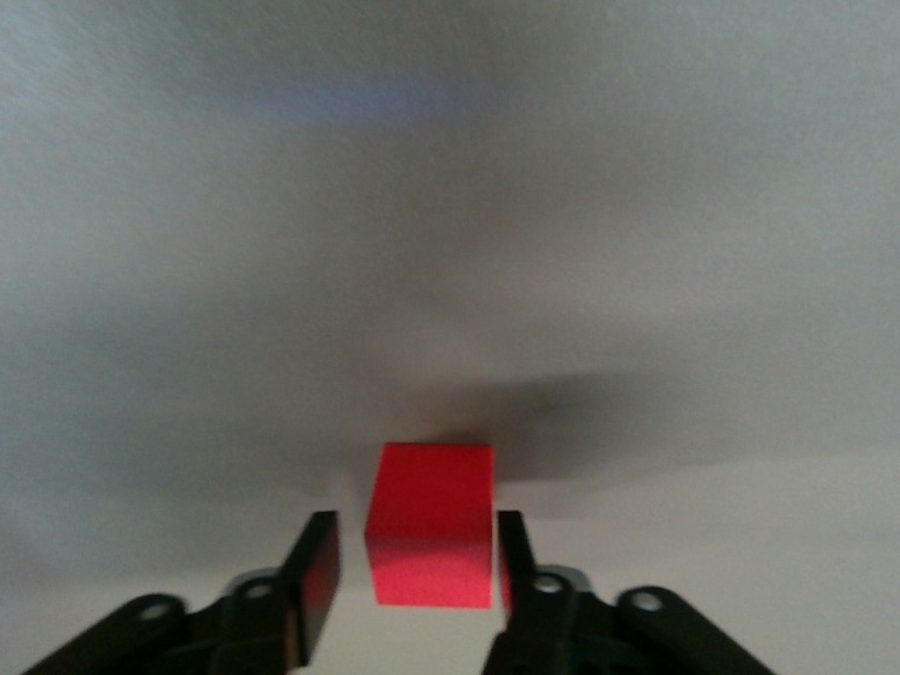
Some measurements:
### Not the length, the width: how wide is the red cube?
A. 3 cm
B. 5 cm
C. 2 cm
A.

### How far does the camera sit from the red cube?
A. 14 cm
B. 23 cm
A.

